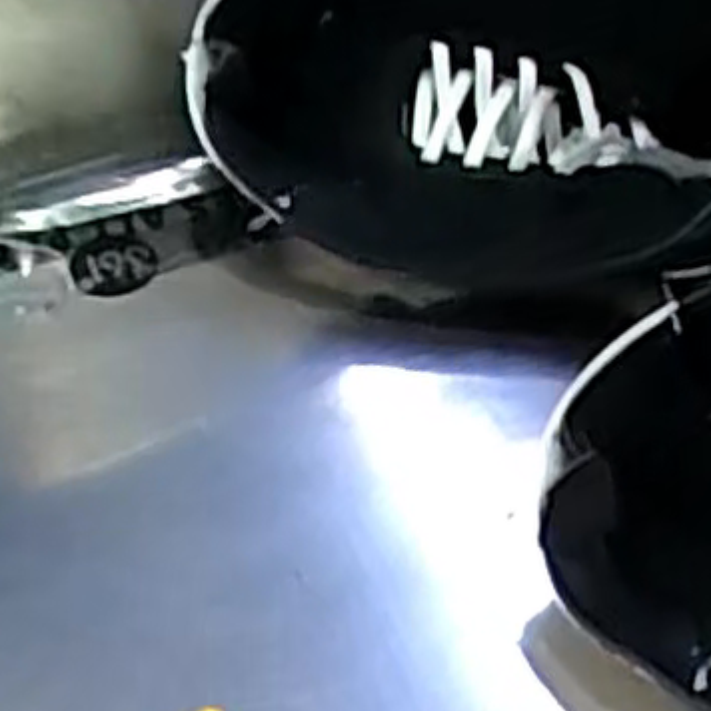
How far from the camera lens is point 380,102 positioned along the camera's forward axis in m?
0.534

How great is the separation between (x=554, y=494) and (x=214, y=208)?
24.2 centimetres

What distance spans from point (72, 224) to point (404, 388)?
0.551ft

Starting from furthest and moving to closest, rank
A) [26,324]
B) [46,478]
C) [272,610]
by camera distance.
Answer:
1. [26,324]
2. [46,478]
3. [272,610]

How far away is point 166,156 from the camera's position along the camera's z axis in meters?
0.568

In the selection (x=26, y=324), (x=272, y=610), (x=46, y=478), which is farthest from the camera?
(x=26, y=324)

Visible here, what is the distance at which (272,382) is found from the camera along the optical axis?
0.477m

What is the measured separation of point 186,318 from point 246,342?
0.100 ft

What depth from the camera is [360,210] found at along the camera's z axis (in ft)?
1.705

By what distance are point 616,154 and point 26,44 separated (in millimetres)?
231

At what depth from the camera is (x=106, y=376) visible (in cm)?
48.8

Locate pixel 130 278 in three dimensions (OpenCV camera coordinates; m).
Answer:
(-0.088, -0.030, 0.535)

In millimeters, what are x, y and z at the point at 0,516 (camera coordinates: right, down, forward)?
(-115, 52, 436)

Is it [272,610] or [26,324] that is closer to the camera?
[272,610]

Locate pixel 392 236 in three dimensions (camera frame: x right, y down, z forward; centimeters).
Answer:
(1.4, -4.4, 51.7)

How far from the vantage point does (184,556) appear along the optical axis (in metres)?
0.410

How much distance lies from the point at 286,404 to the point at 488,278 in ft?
0.329

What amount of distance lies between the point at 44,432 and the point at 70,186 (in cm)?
13.0

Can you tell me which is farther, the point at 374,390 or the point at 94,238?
the point at 94,238

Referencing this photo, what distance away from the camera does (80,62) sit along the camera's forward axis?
1.786 feet

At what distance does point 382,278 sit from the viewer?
52.2 centimetres

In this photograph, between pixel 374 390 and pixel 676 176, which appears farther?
pixel 676 176

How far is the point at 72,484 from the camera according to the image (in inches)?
17.60
